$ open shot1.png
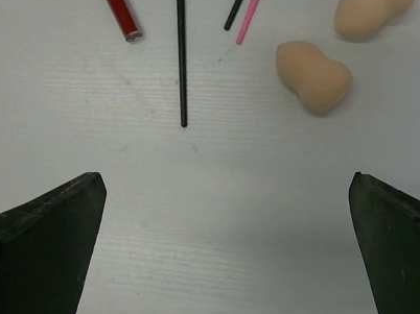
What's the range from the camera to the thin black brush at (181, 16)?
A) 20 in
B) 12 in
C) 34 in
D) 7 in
B
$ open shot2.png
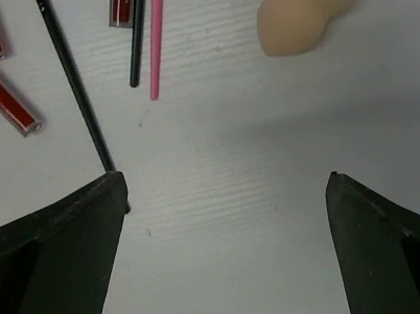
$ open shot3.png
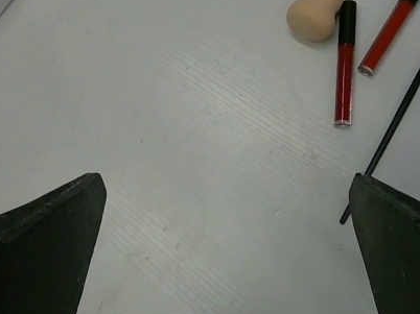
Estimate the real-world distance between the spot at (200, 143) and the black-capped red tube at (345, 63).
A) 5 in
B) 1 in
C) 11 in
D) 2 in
A
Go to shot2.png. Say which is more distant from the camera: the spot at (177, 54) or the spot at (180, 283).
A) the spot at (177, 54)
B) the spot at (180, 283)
B
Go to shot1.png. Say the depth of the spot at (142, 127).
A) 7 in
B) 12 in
B
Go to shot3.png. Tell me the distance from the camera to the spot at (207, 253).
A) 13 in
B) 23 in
A
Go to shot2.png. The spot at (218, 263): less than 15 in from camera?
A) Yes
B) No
A
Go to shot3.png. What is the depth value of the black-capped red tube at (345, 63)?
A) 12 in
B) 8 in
A
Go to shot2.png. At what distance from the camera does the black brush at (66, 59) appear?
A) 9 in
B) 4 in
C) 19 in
A
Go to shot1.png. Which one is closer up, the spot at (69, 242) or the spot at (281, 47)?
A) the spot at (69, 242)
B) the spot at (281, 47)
A
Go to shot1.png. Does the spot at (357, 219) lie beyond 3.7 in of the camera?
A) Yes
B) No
A
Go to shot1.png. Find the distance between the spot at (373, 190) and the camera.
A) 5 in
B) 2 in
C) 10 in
A
